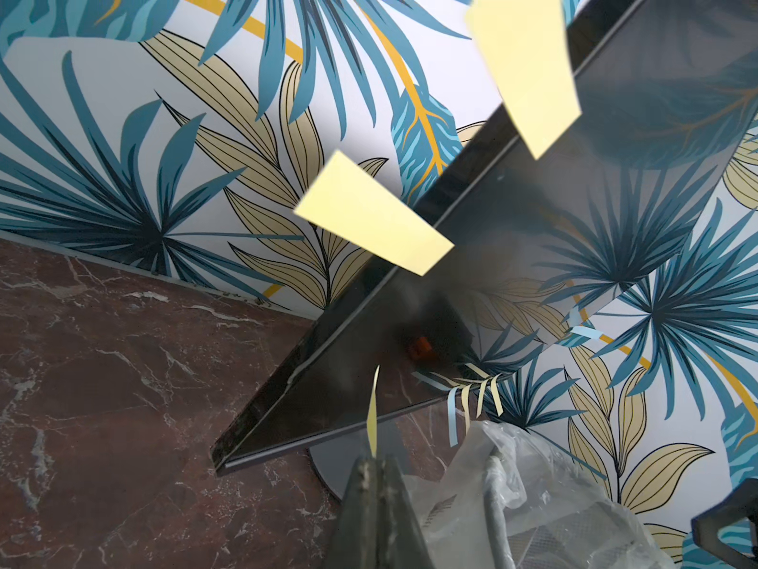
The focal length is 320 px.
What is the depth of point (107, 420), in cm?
33.6
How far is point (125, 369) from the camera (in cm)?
38.3
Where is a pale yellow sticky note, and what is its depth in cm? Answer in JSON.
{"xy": [347, 202], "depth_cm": 9.1}
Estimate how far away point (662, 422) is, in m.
0.688
